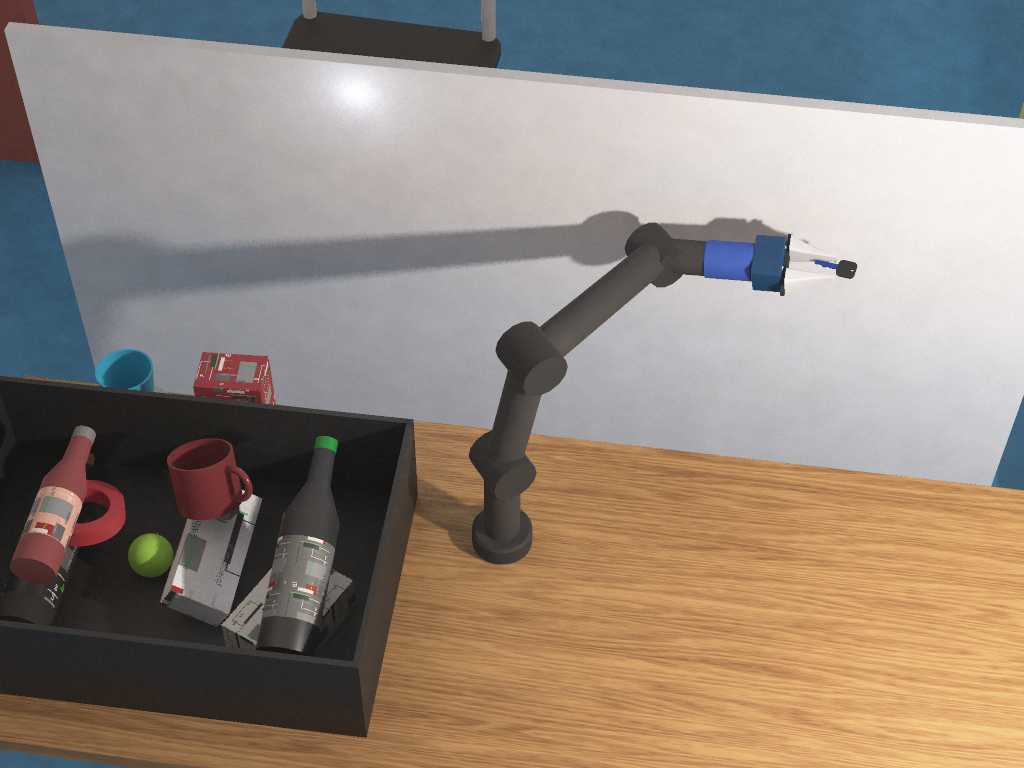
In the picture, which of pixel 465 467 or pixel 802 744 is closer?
pixel 802 744

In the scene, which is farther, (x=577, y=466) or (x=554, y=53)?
(x=554, y=53)

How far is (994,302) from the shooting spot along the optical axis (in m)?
2.53

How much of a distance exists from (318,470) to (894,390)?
0.99 meters

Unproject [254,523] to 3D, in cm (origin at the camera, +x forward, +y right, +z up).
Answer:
(236.5, -36.1, -19.5)

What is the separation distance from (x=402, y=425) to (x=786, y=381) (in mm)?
717

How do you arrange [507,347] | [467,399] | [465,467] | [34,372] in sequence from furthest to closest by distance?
[34,372] → [467,399] → [465,467] → [507,347]

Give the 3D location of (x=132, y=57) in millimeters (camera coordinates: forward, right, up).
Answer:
(2409, -541, 466)

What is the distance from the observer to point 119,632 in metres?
2.29

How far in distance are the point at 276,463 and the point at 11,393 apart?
15.12 inches

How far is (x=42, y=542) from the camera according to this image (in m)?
2.17

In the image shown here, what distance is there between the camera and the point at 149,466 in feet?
8.10

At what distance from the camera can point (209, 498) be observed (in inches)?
88.89

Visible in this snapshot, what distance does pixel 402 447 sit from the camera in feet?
7.51

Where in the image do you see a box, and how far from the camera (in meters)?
[210,564], 2.292 meters

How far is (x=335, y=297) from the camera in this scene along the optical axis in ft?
8.94

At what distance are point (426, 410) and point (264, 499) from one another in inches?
20.70

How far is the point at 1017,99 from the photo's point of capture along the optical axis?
4.08 metres

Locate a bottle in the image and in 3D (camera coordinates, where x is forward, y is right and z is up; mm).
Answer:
(54, 513), at (2202, -597, -169)
